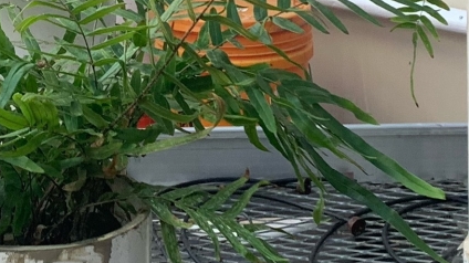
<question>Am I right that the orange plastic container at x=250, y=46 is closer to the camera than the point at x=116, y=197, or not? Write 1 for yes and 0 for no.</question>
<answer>0</answer>
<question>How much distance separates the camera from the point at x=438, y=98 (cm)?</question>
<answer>The depth is 347.3 centimetres.</answer>
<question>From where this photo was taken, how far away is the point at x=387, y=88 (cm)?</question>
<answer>365.6 centimetres.</answer>
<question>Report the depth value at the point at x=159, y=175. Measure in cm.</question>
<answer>Its depth is about 194.3 centimetres.</answer>
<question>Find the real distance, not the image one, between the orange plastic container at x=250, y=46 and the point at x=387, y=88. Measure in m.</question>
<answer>About 1.072 metres.</answer>
